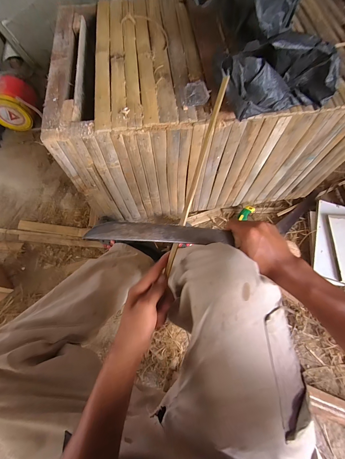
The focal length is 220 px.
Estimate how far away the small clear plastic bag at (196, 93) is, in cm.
46.3
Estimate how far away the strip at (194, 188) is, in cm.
35.7
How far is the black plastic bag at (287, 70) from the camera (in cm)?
40.5
